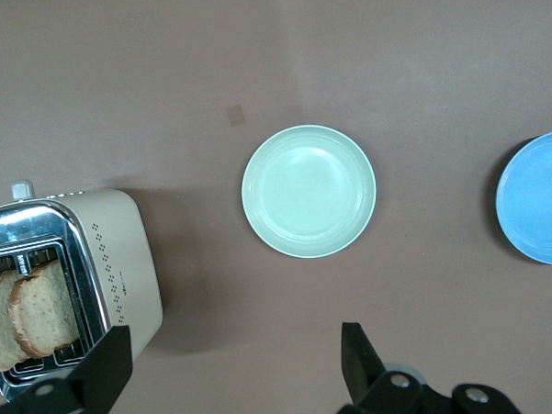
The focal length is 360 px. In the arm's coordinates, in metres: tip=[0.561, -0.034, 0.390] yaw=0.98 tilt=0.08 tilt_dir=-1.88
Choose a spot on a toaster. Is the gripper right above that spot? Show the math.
Toaster: at (91, 230)
Going straight down, the gripper lands at: (274, 210)
Offset right in the picture ≈ -0.210 m
Offset up in the picture ≈ -0.001 m
Picture right, in the arm's axes = (cos(yaw), sin(yaw)) = (cos(0.98), sin(0.98)) = (0.557, 0.830)
Picture up, in the arm's axes = (-sin(yaw), cos(yaw)) = (-0.830, 0.557)
Move = offset right · picture right + offset up · picture up = -0.210 · (0.557, 0.830) + (-0.001) · (-0.830, 0.557) = (-0.116, -0.175) m
Target = tip + move = (0.561, -0.034) + (-0.116, -0.175) = (0.445, -0.209) m
Length of the move = √((-0.116)² + (-0.175)²) = 0.210 m
Lined up (within 0.02 m)? 0.210 ≥ 0.02, so no
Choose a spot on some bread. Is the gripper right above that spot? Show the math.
Bread: at (40, 312)
Going straight down, the gripper lands at: (274, 210)
Offset right in the picture ≈ -0.251 m
Offset up in the picture ≈ -0.085 m
Picture right, in the arm's axes = (cos(yaw), sin(yaw)) = (cos(0.98), sin(0.98)) = (0.557, 0.830)
Picture up, in the arm's axes = (-sin(yaw), cos(yaw)) = (-0.830, 0.557)
Move = offset right · picture right + offset up · picture up = -0.251 · (0.557, 0.830) + (-0.085) · (-0.830, 0.557) = (-0.069, -0.256) m
Target = tip + move = (0.561, -0.034) + (-0.069, -0.256) = (0.492, -0.290) m
Length of the move = √((-0.069)² + (-0.256)²) = 0.265 m
Lined up (within 0.02 m)? 0.265 ≥ 0.02, so no
